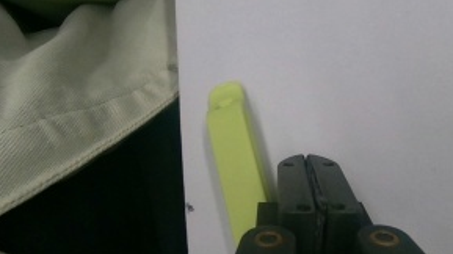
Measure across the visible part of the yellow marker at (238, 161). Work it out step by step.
Real size ≈ 1.4 cm
Opposite edges: (216, 167), (257, 157)
Apparent size = √((257 − 216)² + (167 − 157)²) = 42 px
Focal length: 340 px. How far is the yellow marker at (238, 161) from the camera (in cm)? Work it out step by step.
Depth = focal length × real size ÷ apparent size = 340 × 1.4 ÷ 42 = 11.3 cm
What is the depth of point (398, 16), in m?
0.126
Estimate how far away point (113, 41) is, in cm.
23.9
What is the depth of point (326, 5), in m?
0.132
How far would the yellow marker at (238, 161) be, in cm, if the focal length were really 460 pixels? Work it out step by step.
Depth = focal length × real size ÷ apparent size = 460 × 1.4 ÷ 42 = 15.3 cm
